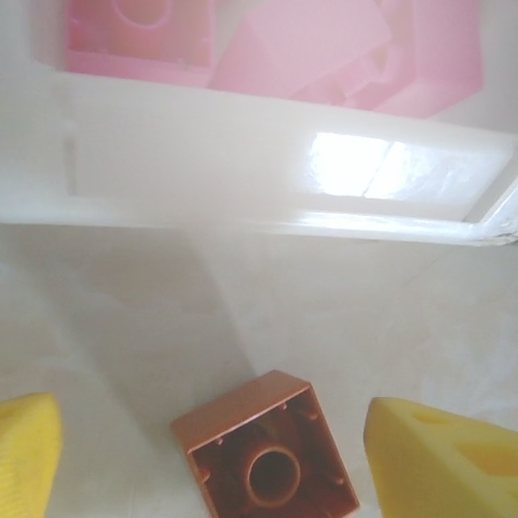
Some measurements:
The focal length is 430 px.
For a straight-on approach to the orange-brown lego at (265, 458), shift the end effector 1.2 cm right and 1.2 cm down.
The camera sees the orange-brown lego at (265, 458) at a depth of 9.8 cm.
